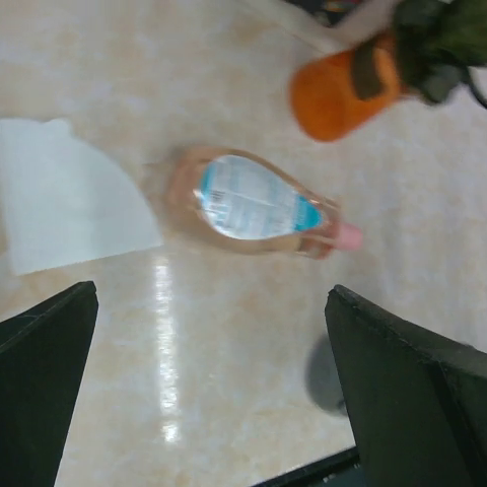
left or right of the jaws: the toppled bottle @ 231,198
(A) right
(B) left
(A) right
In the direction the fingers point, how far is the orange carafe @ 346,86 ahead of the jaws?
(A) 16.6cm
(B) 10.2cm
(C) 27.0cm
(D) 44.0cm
(C) 27.0cm
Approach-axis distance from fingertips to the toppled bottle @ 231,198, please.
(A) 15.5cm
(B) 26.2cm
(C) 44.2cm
(A) 15.5cm
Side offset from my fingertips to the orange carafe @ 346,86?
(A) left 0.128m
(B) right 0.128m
(B) right 0.128m
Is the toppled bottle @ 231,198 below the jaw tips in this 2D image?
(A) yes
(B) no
(B) no
